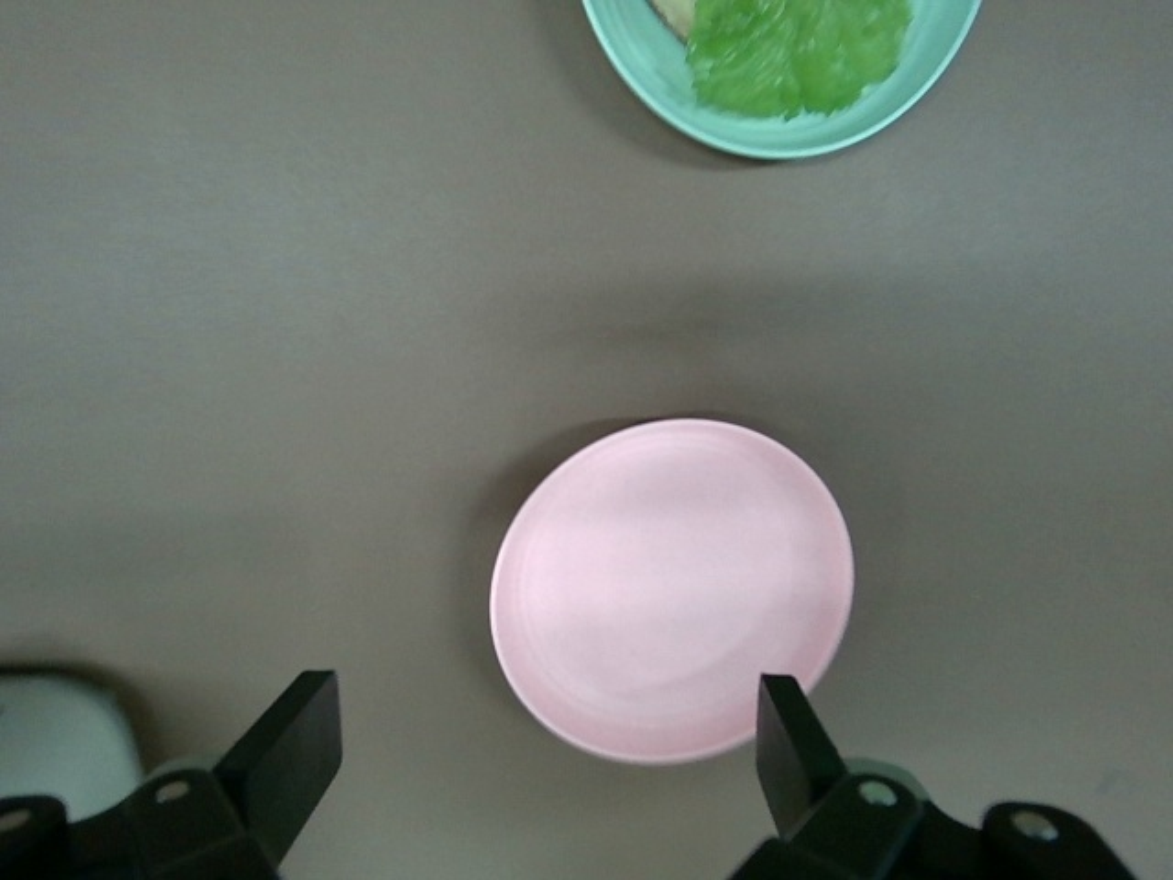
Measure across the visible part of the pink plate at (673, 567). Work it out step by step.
Real size ≈ 20.1 cm
Edge pixels: (528, 708), (811, 470)
Apparent size = √((811 − 528)² + (708 − 470)²) = 370 px
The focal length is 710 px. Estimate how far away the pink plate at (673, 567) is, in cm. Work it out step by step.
Depth = focal length × real size ÷ apparent size = 710 × 20.1 ÷ 370 = 38.6 cm
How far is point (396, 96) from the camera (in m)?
0.328
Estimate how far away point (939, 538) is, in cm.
42.1
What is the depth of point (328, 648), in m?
0.389
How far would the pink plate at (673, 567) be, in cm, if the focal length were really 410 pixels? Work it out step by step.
Depth = focal length × real size ÷ apparent size = 410 × 20.1 ÷ 370 = 22.3 cm
